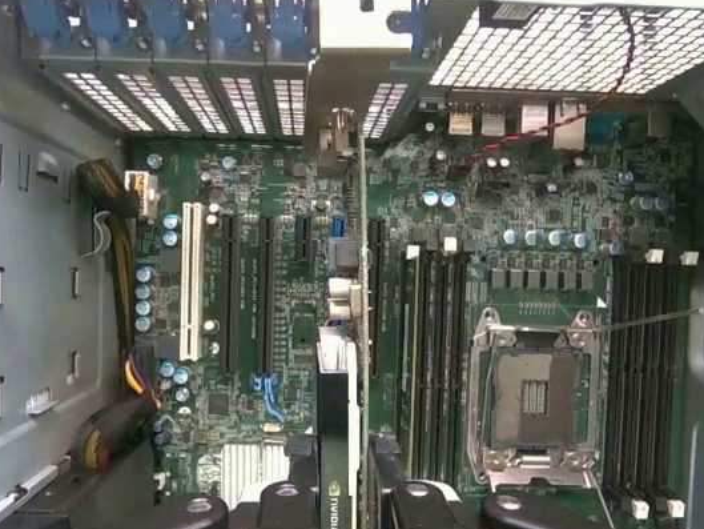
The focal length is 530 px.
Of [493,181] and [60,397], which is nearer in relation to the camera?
[60,397]

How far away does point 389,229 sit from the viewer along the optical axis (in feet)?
0.98

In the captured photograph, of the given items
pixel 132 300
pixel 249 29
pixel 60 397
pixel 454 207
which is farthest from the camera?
pixel 454 207

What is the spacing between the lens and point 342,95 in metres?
0.15

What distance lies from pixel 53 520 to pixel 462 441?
21.1cm

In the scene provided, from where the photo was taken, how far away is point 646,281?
30.9cm

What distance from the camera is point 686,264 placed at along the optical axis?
295 mm

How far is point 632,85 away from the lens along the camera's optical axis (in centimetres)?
26.3

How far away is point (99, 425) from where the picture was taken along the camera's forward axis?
22.0cm

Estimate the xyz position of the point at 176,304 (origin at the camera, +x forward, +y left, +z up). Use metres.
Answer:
(0.288, 0.098, -0.022)

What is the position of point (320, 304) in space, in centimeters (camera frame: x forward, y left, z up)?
(29.6, 1.8, -2.3)

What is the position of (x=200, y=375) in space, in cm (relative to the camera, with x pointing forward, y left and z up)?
(28.9, 8.5, -6.2)

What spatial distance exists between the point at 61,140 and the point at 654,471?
0.36m

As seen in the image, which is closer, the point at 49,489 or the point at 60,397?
the point at 49,489

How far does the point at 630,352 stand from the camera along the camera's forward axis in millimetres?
308

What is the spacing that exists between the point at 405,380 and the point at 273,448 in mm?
84

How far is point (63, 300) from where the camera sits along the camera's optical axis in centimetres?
22.1

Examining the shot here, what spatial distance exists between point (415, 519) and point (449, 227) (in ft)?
0.72

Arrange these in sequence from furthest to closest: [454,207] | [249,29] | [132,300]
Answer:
1. [454,207]
2. [132,300]
3. [249,29]

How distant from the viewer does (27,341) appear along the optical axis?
7.51 inches

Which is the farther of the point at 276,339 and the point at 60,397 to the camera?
the point at 276,339

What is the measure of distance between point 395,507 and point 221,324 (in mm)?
200

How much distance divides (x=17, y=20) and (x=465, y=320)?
24.9 centimetres
